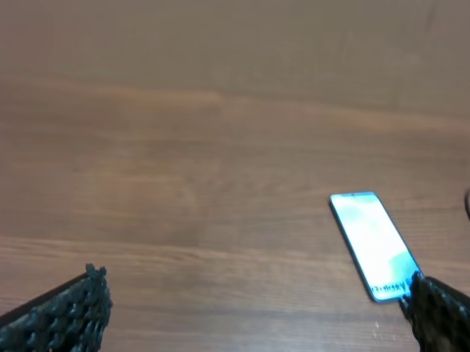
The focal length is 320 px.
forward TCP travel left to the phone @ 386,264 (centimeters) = 22.7
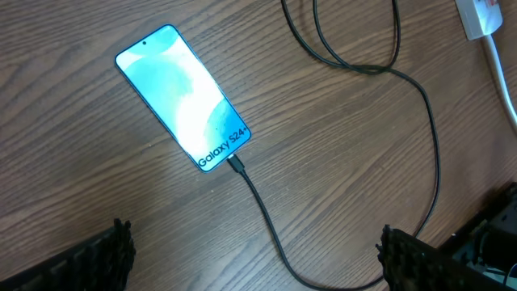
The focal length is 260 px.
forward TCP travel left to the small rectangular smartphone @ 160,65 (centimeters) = 22.0
